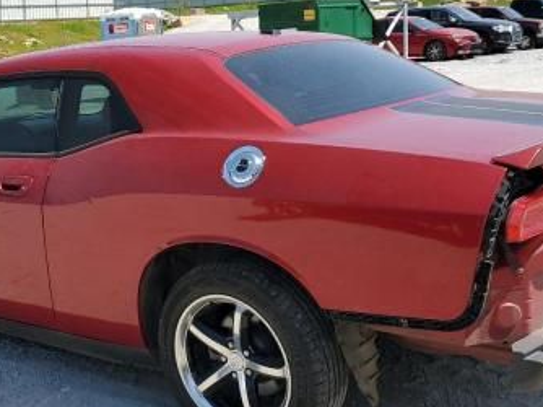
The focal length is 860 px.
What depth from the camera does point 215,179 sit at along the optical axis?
3.13 m

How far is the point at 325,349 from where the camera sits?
9.90 ft

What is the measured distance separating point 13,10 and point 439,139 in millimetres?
48153

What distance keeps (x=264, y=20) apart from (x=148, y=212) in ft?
70.7

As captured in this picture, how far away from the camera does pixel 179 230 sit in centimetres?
322

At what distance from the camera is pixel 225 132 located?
3.22 m

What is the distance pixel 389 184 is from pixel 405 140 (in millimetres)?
263

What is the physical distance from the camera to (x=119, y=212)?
3.41 meters

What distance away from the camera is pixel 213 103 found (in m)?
3.31

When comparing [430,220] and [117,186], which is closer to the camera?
[430,220]

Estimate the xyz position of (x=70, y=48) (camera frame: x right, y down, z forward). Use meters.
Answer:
(-0.93, -0.72, 3.96)

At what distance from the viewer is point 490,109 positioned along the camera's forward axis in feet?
11.7

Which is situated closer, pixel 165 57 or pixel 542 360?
pixel 542 360

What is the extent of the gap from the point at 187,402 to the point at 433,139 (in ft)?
4.60

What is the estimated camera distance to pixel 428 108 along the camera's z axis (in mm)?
3606

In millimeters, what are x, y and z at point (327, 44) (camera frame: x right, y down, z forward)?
(259, -742, 4104)

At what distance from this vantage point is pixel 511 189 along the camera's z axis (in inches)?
108

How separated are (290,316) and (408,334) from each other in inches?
16.3

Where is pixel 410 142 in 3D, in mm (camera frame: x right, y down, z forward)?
(467, -205, 2980)

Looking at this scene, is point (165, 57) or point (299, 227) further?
point (165, 57)

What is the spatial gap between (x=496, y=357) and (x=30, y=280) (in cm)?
206
